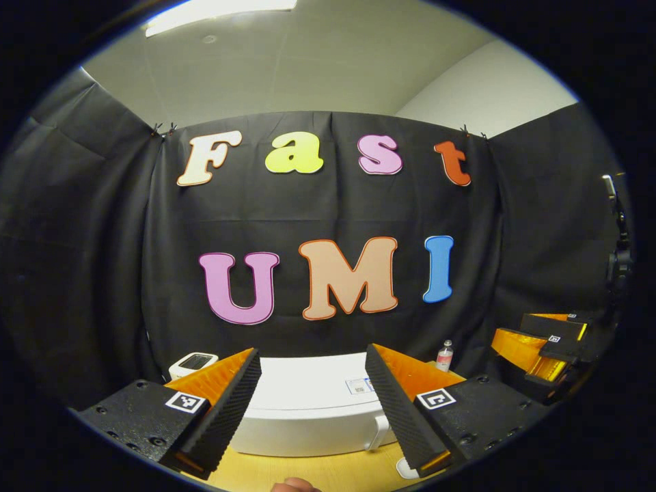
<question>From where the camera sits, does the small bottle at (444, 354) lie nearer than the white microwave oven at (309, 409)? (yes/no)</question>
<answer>no</answer>
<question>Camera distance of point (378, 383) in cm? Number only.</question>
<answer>9.6</answer>
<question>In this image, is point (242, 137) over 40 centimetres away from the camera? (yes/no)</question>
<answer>yes</answer>
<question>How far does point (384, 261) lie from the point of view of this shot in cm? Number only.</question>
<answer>75.4</answer>
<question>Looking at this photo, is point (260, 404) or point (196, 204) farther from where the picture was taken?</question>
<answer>point (196, 204)</answer>
